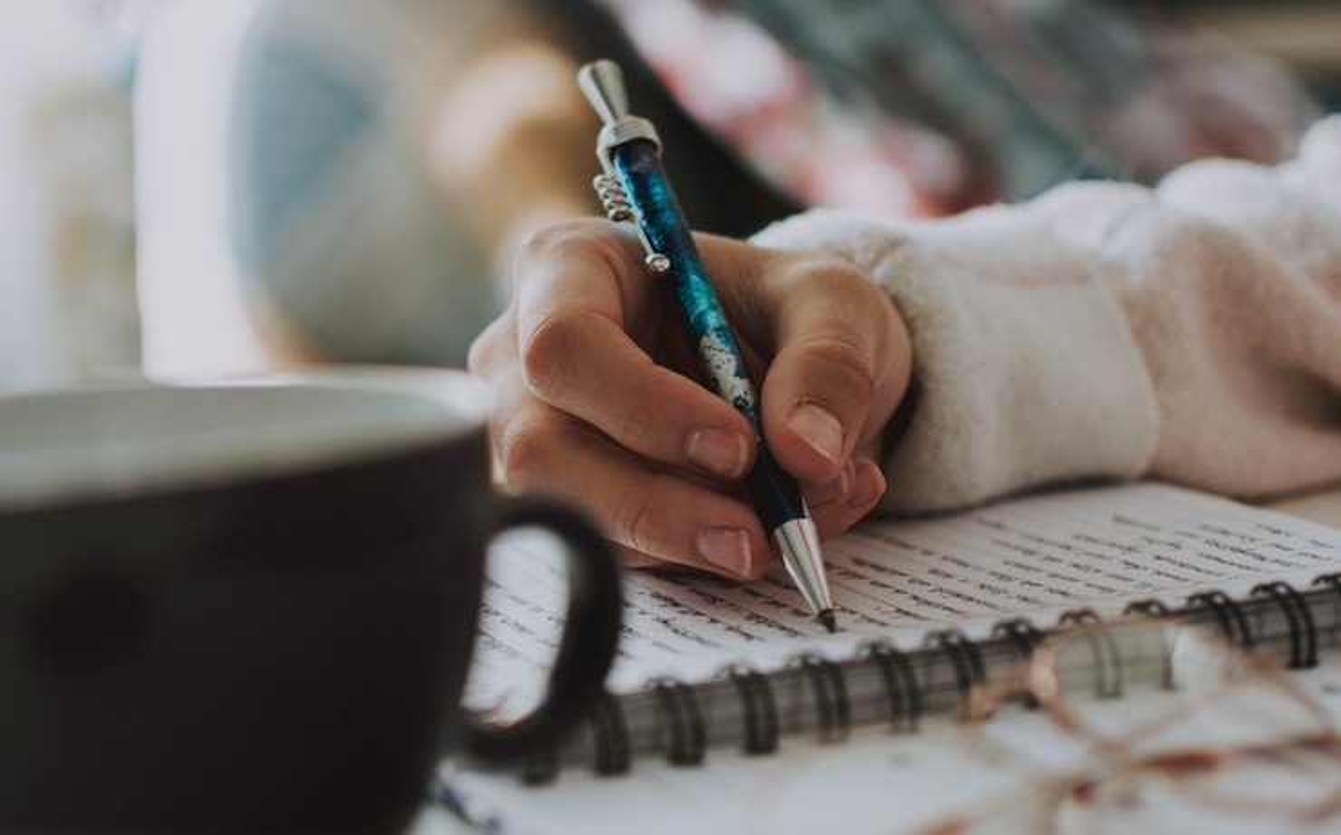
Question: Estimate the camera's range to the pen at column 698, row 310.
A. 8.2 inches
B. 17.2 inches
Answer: B

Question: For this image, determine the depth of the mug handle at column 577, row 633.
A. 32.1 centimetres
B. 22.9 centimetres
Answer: A

